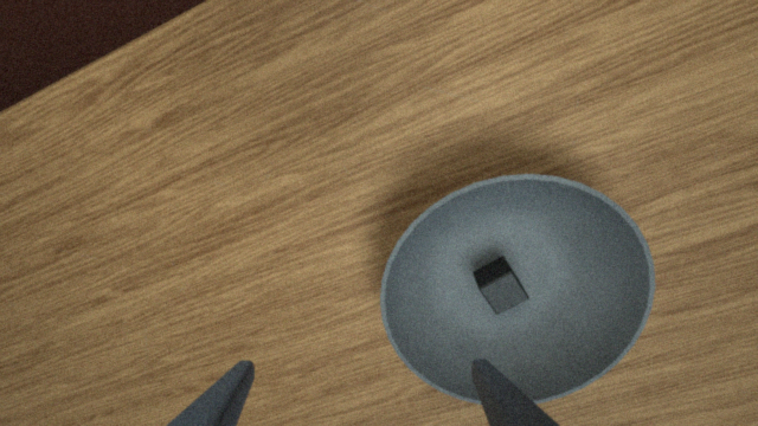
What is the distance that the fingertips are from the cube (millimeters)? Leave out the unit.
=> 133
With respect to the gripper, is the bowl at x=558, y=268 located on the left or on the right?
=> right
How far does the hand have to reach forward to get level with the bowl (millimeters)? Leave out the unit.
=> 119
fingertips to the surface at x=643, y=38, forward component along the tool axis only (millimeters)? Leave out the unit.
=> 103
Shift the hand to face the surface at x=643, y=38: how much over and up or down (millimeters)?
=> right 162 and up 140
Quick sanity check: is the surface at x=541, y=43 closer than 100 millimeters to the end effector tips? (Y/N)
=> N
How much left-right adjustment before the fingers are lined up with the surface at x=230, y=188 (millimeters)?
=> left 94
how far forward must the claw go to be level with the surface at x=230, y=188
I need it in millimeters. Leave out the unit.
=> 139
